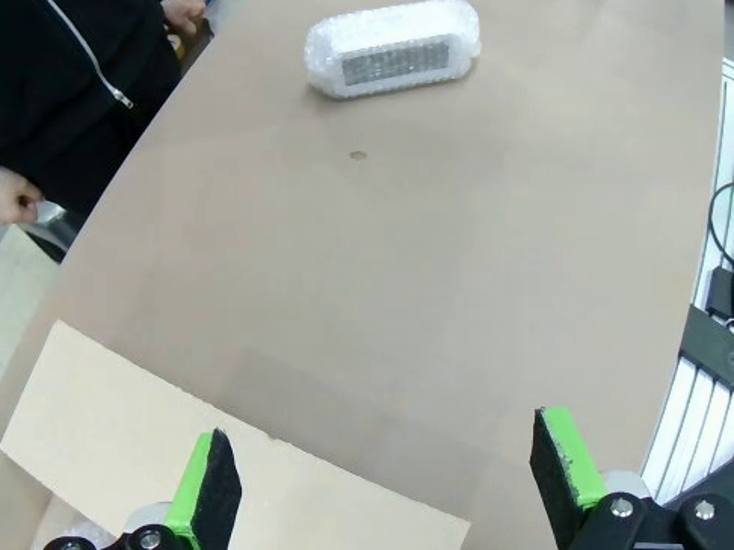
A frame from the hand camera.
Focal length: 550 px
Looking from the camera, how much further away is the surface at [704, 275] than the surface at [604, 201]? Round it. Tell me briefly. 11 cm.
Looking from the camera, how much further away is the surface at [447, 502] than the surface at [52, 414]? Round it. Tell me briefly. 6 cm.
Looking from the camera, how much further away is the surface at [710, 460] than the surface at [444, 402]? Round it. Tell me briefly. 9 cm.
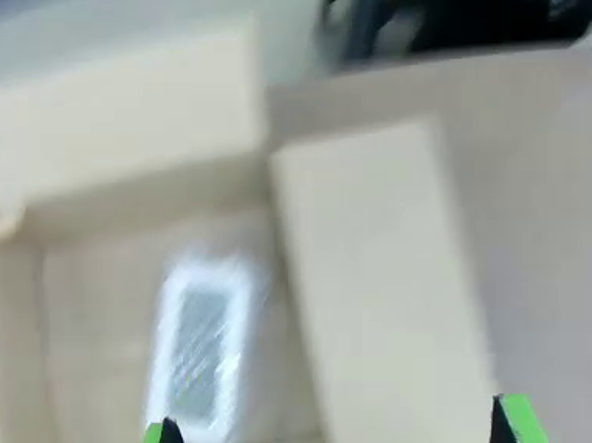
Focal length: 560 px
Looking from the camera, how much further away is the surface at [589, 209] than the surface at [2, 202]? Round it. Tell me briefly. 8 cm.
